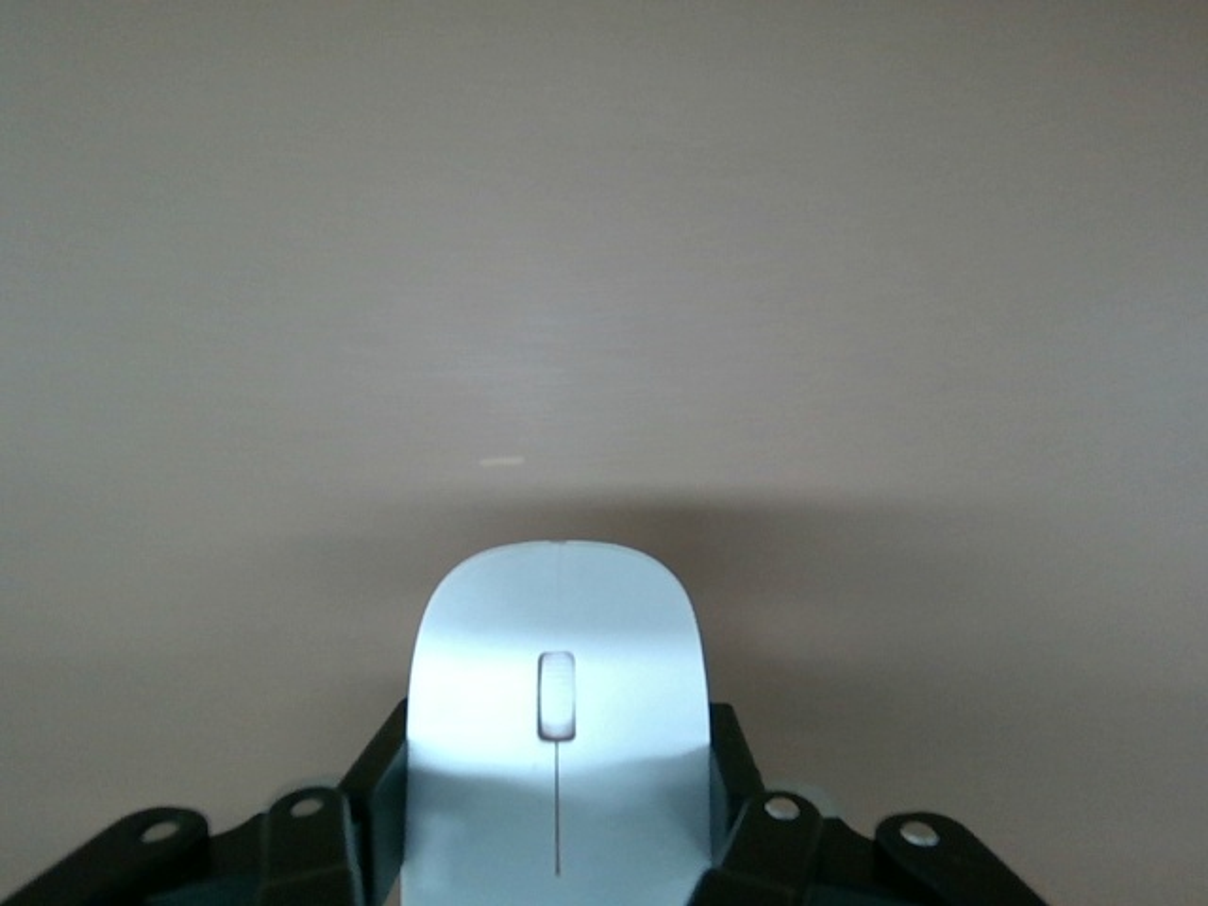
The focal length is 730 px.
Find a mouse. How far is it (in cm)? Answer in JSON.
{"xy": [559, 689], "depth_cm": 14.3}
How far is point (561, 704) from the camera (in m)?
0.142
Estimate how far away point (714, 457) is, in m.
0.231
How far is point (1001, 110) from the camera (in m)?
0.226
